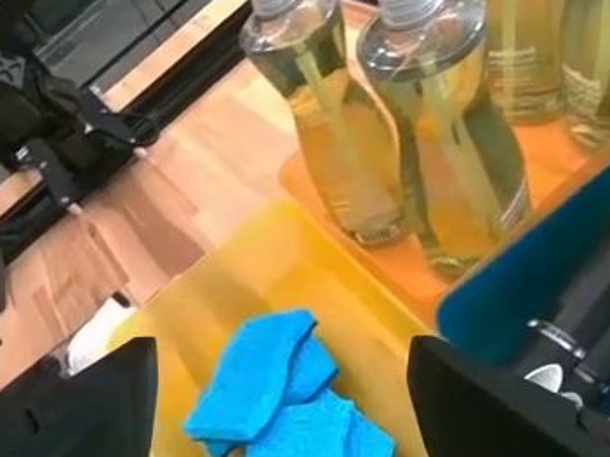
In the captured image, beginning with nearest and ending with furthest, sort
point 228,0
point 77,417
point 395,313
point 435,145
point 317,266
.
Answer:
1. point 77,417
2. point 435,145
3. point 395,313
4. point 317,266
5. point 228,0

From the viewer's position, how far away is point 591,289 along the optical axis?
12.04 inches

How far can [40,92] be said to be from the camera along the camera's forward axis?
60.0 cm

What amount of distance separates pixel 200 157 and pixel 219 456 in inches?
14.44

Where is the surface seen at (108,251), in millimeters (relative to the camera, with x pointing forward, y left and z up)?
(601, 217, -25)

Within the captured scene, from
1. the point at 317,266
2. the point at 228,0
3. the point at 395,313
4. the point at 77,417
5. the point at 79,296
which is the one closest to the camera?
the point at 77,417

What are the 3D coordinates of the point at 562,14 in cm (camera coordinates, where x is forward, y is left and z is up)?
(37.9, -15.8, 13.2)

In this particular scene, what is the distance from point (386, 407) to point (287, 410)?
0.074 meters

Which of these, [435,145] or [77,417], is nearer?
[77,417]

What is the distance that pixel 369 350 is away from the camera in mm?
412

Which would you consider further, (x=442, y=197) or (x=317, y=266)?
(x=317, y=266)

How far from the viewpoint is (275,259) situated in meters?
0.473

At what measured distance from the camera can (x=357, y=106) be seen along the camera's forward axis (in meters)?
0.374

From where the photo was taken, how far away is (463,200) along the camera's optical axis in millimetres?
344

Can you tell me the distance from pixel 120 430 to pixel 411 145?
27.2cm

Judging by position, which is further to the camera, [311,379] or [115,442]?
[311,379]

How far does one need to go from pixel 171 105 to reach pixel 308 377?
0.462m

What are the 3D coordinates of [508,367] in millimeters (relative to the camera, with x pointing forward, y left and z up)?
(311, -108, -75)

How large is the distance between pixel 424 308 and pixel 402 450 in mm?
100

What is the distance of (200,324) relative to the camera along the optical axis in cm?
46.6

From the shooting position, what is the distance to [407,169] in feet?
1.126

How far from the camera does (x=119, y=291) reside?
0.554 m

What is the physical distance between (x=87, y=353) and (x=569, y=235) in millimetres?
374
